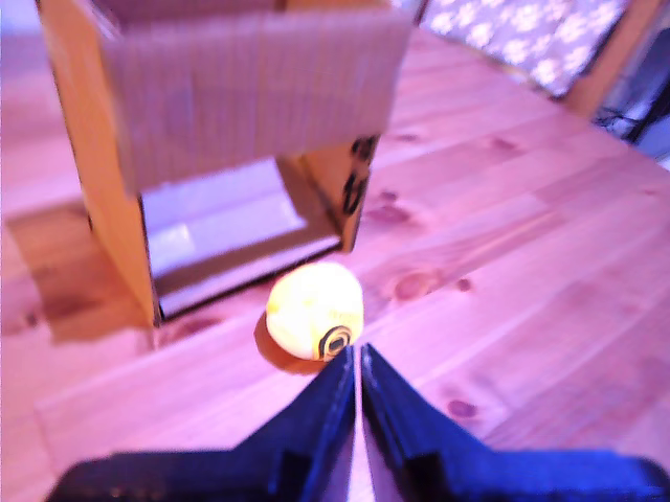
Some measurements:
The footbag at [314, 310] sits 237 millimeters from the camera.
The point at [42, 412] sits 219 millimeters from the camera.
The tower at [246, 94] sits 203 millimeters from the camera.
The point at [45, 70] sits 415 millimeters from the camera.
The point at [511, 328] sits 295 millimeters from the camera.
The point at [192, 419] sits 228 millimeters from the camera.
